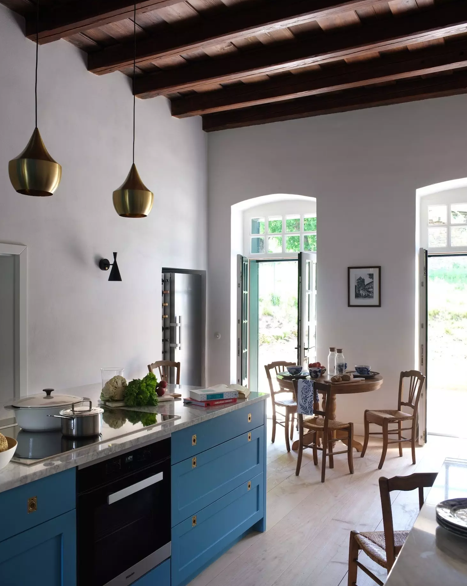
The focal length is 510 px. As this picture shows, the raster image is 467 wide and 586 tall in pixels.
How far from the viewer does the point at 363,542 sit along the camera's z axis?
7.56 feet

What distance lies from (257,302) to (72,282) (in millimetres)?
3518

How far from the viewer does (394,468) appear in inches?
191

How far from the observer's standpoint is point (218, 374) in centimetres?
676

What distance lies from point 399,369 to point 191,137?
380cm

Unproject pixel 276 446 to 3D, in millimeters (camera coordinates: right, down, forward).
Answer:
(472, 1697, 5626)

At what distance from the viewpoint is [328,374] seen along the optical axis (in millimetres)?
5320

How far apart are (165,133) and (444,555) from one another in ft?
17.7

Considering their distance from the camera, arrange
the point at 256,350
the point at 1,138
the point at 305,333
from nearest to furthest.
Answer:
the point at 1,138, the point at 305,333, the point at 256,350

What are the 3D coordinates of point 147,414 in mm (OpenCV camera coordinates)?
(-477, 674, 2846)

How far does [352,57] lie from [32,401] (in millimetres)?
4175

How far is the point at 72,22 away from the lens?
3859mm

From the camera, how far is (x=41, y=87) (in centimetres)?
428

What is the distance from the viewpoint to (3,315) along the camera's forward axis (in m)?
4.07

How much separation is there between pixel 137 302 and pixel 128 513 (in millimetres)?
3252

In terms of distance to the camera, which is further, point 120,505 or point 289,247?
point 289,247

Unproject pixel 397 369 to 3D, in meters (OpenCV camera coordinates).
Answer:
(1.86, 0.87, 5.75)

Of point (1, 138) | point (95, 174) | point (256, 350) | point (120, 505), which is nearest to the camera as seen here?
point (120, 505)

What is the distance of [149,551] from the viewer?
8.08 ft

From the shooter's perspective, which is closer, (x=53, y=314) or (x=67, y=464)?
(x=67, y=464)

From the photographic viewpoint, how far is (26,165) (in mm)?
2353

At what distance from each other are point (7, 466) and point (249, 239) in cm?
544

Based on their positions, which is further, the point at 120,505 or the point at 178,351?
the point at 178,351
